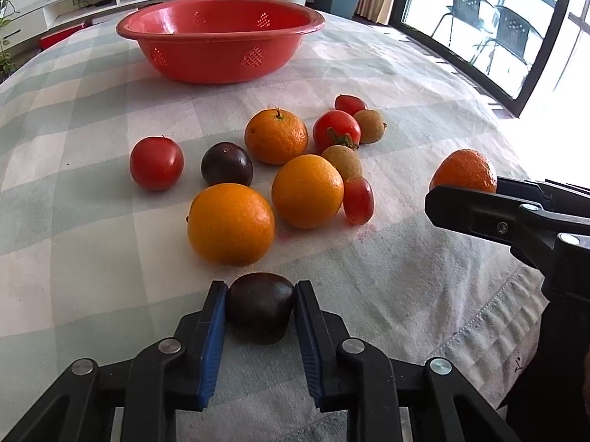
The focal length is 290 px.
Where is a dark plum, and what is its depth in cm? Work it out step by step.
Position in the image: (261, 307)
Edge pixels: (257, 334), (262, 272)
Span in pixels = sqrt((262 - 257)^2 + (334 - 272)^2) = 62 px
Physical span ≈ 2.4 cm
Distance from the camera = focal length * physical span / span in pixels = 290 * 2.4 / 62 = 11.2 cm
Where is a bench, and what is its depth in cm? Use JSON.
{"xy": [32, 206], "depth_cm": 14.8}
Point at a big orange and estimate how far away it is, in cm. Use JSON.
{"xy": [230, 223], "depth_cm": 11.8}
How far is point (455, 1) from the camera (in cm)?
153.4
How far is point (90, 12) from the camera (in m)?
1.318
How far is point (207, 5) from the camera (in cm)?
28.3
